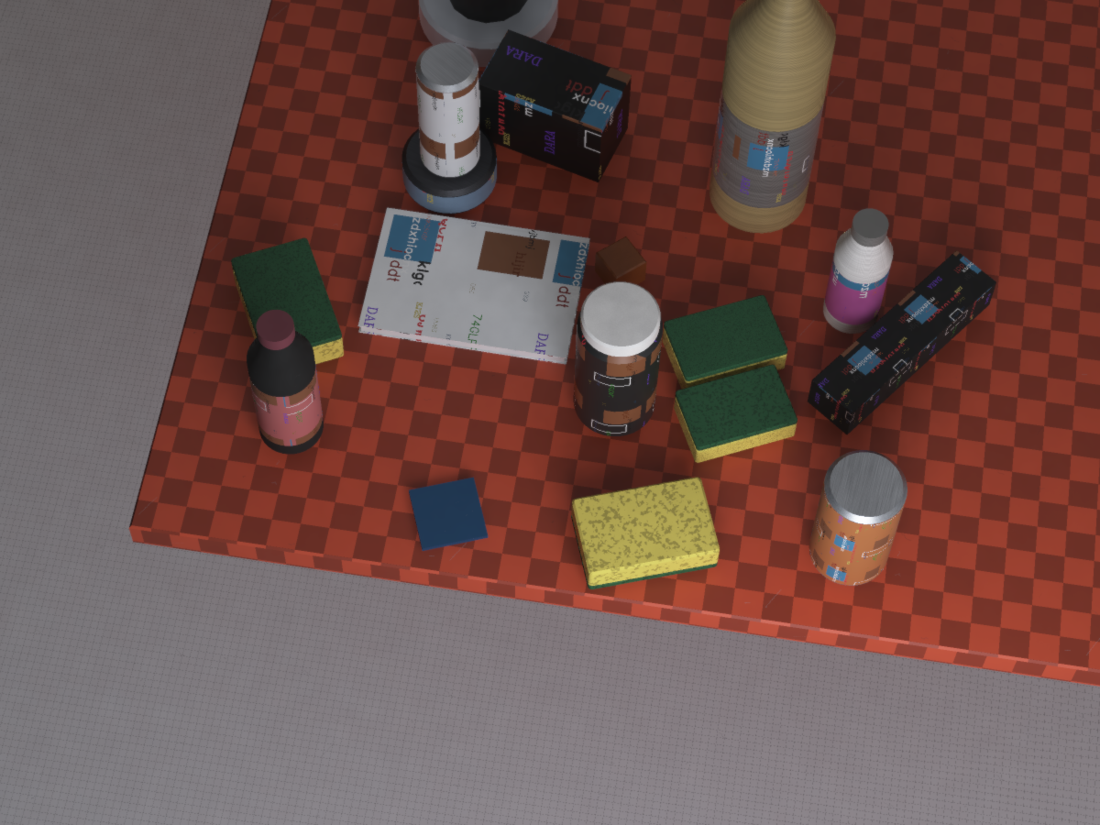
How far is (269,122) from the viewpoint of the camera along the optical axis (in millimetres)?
2264

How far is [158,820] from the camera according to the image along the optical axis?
2.772 metres

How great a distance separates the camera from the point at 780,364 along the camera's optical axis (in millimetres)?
2134

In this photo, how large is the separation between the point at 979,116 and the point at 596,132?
373mm

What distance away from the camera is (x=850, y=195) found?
2.233m

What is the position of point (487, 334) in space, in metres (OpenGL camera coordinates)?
(-0.055, 0.068, -2.144)

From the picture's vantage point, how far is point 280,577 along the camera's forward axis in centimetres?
292.1

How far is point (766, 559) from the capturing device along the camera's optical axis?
2055mm

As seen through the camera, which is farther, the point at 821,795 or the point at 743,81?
the point at 821,795

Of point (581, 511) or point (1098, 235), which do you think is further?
point (1098, 235)

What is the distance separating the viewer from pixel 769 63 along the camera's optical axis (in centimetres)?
200.5

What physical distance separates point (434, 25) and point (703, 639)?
918 mm

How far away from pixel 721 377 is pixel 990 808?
898mm

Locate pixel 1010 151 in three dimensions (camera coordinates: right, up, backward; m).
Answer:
(0.422, 0.239, -2.260)

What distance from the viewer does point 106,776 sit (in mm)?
2797

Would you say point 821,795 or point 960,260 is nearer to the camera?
point 960,260

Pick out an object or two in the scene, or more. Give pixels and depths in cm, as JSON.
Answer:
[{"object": "book", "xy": [475, 285], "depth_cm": 216.8}, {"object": "can", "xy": [857, 517], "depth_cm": 193.9}]

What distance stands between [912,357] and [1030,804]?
87.9 cm
